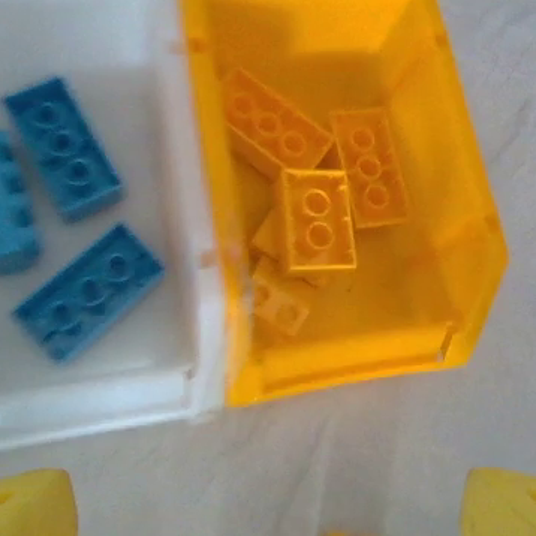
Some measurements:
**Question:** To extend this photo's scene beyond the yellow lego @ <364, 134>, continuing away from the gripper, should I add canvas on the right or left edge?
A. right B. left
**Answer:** A

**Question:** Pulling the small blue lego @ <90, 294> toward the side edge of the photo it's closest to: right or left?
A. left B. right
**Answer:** A

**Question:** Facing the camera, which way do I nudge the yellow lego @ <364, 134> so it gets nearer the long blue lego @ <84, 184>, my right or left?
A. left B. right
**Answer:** B

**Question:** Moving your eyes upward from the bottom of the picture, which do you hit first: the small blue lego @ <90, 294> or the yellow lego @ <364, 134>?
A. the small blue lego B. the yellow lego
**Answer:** A

